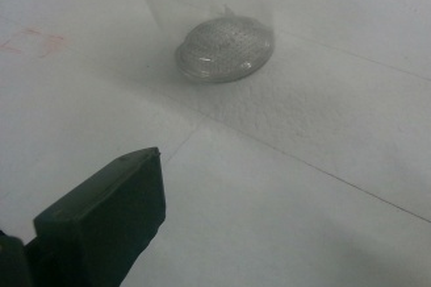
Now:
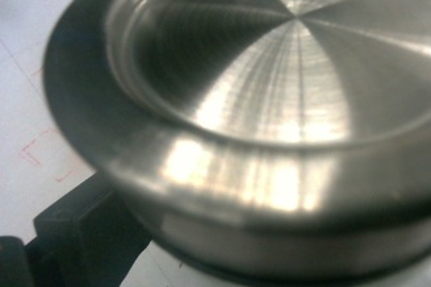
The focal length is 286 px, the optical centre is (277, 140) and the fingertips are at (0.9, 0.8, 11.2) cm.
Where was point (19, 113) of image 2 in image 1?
out of view
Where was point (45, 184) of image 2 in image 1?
[31, 61]
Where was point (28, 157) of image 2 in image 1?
[8, 50]
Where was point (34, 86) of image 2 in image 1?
out of view
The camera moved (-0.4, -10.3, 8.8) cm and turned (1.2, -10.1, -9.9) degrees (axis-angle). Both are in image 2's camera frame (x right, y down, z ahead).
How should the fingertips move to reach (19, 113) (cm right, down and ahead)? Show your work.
In image 1: out of view, so can't triangulate
Depth ≈ 19.4 cm
Right of the camera ≈ -17.7 cm
Down from the camera ≈ -1.8 cm
Offset = (right, down, depth) - fingertips = (-17.7, -1.8, 19.4) - (0.9, 0.8, 11.2) = (-18.6, -2.6, 8.2) cm
If I closed now, would that point be between the fingertips? no
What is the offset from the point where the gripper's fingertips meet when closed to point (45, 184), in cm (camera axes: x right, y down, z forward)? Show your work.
In image 1: (31, 61)
Lens distortion: small
Without the rotation = (31, 61) rotated by (-1.2, 10.1, 9.9) degrees = (123, 44)
Disparity in y = 44 - 184 = -140 px
Pixels from centre = 44 - 140 = -96 px
Depth = (focal length × move down - pixels from centre × move ahead) / disparity = (286 × (-10.3) - (-96) × 8.8) / (-140) = (-2945.8 - (-844.8)) / (-140) = -2101 / (-140) = 15.0 cm
Right of the camera ≈ -12.3 cm
Down from the camera ≈ 2.4 cm
Offset = (right, down, depth) - fingertips = (-12.3, 2.4, 15.0) - (0.9, 0.8, 11.2) = (-13.2, 1.6, 3.8) cm
If I closed now, would that point be between the fingertips? no
